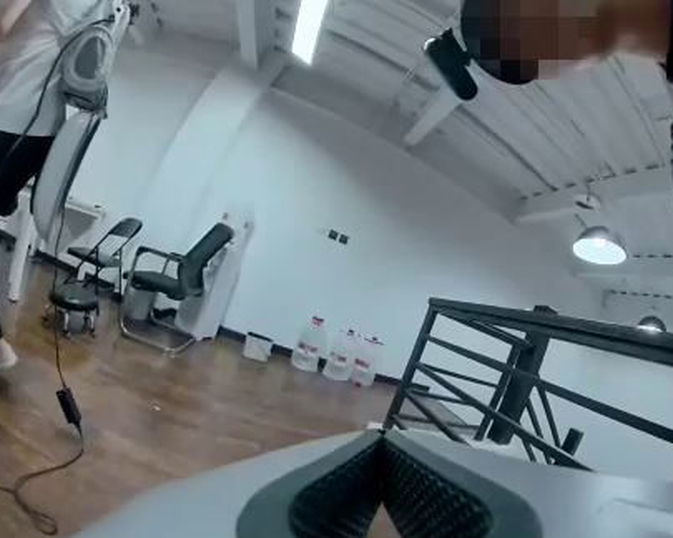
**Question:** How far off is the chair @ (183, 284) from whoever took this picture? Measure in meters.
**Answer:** I'd say 1.568 m.

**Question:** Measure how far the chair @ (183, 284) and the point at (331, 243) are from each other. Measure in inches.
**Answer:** Roughly 56.3 in in a straight line.

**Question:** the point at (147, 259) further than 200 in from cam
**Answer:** Nope

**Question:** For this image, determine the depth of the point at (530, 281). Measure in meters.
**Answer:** The depth is 2.977 m.

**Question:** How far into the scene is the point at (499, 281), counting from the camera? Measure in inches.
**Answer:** Roughly 113.5 in.

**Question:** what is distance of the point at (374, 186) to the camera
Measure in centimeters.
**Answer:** 267.8 cm, roughly.

